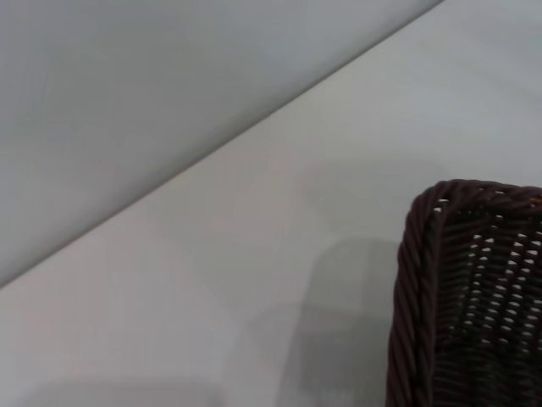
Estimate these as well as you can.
| camera-to-surface at 235,197 distance | 36.5 centimetres |
| distance between the basket seen at 474,289 and the surface at 525,152 | 16.8 centimetres |
| extra camera distance the surface at 395,183 compared to the surface at 189,284 | 5.6 centimetres |
| the surface at 461,119 observed depth | 42.9 centimetres |
| the surface at 525,370 or the surface at 525,152 farther away | the surface at 525,152 |
